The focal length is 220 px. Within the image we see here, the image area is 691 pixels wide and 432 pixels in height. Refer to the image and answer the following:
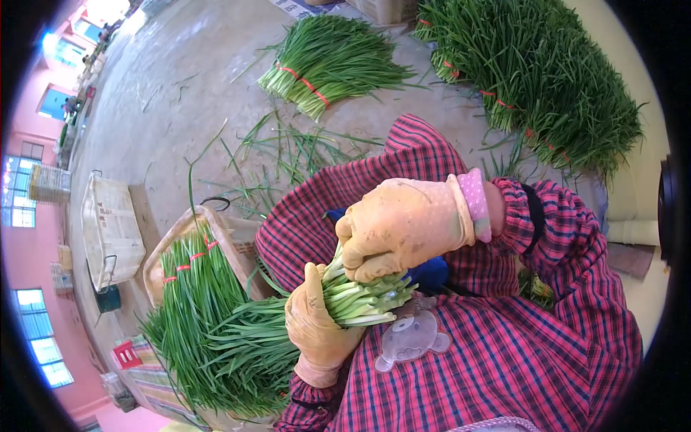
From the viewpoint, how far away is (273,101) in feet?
2.778

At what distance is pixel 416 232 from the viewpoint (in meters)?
0.164

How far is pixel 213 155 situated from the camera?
0.897 metres

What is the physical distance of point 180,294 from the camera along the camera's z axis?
1.515 feet

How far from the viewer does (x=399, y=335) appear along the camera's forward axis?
215 mm

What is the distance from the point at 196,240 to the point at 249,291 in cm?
22.7

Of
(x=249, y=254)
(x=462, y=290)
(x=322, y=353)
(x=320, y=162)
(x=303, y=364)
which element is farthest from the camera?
(x=320, y=162)

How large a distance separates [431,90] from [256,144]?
2.424 feet

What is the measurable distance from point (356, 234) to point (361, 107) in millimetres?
728

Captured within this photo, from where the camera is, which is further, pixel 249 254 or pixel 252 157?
pixel 252 157

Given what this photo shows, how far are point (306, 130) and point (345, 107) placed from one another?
0.576ft

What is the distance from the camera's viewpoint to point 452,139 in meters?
0.703

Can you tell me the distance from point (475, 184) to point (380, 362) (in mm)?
211

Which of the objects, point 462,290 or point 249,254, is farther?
point 249,254

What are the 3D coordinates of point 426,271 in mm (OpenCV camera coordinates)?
(130, 88, 298)

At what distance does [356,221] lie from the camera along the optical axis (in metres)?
0.189

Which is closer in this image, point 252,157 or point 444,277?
point 444,277

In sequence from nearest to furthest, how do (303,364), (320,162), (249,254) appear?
(303,364) → (249,254) → (320,162)

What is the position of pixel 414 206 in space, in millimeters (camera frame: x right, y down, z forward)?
(60, -3, 169)

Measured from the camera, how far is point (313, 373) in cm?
24.7

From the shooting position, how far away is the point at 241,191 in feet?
2.769

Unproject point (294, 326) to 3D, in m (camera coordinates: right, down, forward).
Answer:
(-0.055, 0.144, 0.247)

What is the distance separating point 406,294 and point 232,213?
819 millimetres
